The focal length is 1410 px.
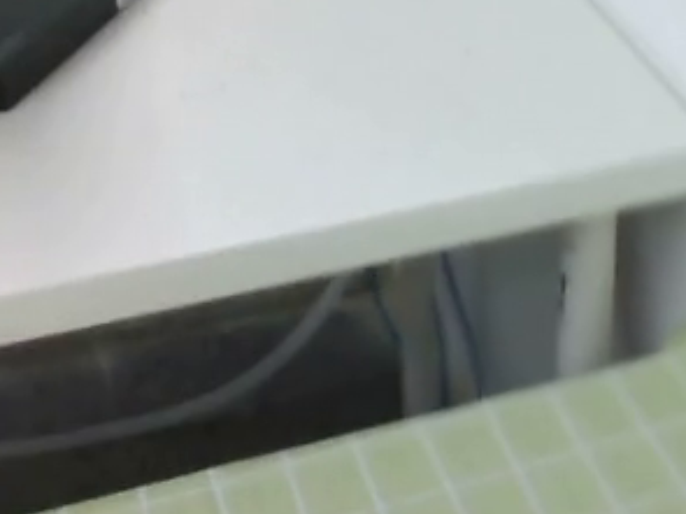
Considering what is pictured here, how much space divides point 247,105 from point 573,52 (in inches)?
9.01

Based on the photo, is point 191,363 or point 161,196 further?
point 191,363

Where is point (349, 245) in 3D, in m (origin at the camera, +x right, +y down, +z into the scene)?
(0.004, -0.007, 0.860)

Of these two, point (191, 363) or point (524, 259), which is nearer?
point (524, 259)

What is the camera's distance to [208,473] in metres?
0.794

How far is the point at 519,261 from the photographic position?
1.104 meters

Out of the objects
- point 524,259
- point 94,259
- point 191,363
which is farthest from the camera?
point 191,363

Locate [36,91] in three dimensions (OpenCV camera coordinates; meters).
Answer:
(-0.210, -0.114, 0.996)

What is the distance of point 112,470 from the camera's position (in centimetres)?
174.4

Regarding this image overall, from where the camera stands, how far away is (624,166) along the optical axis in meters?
0.876

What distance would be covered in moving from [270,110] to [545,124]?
0.187 m

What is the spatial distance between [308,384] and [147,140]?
36.61 inches

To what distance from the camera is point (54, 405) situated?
1.857 metres

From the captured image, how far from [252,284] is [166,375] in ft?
3.435

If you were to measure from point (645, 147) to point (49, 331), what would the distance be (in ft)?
1.240

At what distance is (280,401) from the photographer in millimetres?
1812

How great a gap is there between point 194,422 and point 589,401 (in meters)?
1.044

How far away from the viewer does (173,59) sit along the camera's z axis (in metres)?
1.025

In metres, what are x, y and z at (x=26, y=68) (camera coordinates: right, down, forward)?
(-0.214, -0.129, 0.988)

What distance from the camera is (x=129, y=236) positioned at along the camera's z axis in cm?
85.2

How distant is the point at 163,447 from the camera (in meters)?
1.763

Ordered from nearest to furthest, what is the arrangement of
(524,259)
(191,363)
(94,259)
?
1. (94,259)
2. (524,259)
3. (191,363)
